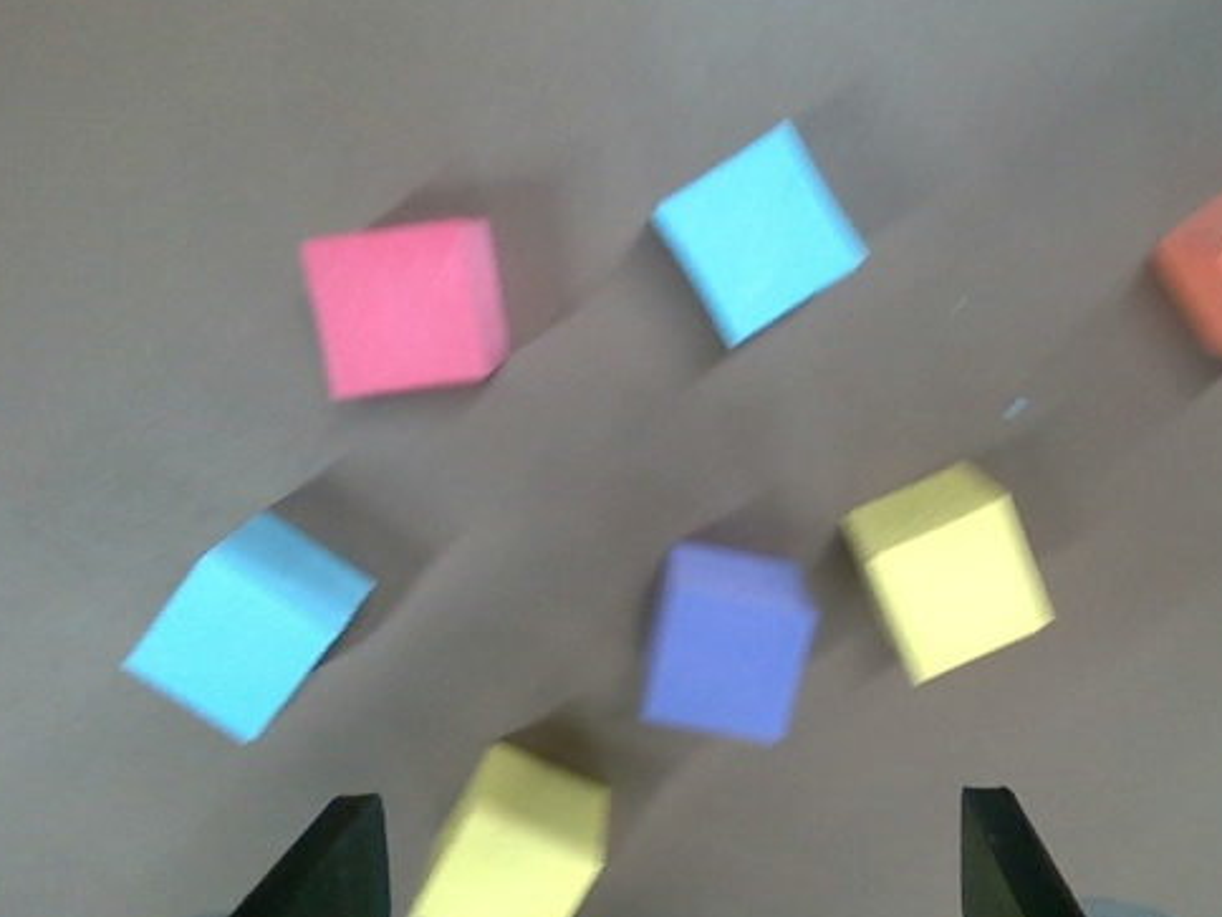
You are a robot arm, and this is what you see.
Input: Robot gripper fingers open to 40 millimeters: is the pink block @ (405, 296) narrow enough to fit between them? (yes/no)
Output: No
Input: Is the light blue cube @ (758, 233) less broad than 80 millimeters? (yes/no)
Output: Yes
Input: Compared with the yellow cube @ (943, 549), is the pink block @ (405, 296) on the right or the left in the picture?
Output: Left
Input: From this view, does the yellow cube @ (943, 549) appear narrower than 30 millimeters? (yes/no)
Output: No
